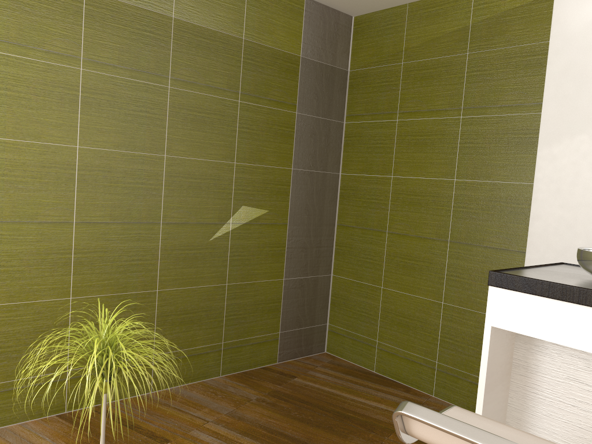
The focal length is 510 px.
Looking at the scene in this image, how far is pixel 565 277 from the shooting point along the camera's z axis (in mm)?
1845

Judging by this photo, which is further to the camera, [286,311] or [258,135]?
[286,311]

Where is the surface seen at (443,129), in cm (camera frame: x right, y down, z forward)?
(100, -63, 350)

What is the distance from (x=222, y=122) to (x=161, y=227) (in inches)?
31.6

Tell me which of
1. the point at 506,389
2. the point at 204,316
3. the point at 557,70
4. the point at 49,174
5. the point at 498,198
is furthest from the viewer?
the point at 204,316

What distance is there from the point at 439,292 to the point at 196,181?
1.80m

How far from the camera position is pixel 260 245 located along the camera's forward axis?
3712 millimetres

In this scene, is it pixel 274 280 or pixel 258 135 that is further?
pixel 274 280

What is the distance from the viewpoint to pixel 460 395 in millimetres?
3386

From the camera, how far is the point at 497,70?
3214 mm

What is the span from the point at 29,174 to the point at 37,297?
2.15ft

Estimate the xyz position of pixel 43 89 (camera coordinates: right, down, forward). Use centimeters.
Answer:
(-130, -68, 264)

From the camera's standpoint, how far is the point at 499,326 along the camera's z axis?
1.80 meters

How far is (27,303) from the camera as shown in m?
2.70

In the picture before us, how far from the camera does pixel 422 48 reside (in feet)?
11.9

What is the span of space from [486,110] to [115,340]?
261 centimetres

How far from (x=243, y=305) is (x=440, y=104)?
1.97m

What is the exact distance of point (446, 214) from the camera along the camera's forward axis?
347 centimetres

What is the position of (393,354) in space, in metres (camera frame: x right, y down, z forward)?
(0.72, 0.98, 3.79)

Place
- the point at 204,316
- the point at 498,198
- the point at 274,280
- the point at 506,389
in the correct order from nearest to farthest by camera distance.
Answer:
the point at 506,389 → the point at 498,198 → the point at 204,316 → the point at 274,280

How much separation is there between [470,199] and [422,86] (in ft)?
2.92

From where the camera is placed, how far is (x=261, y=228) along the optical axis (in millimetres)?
3698

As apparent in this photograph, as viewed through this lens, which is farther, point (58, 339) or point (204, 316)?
point (204, 316)
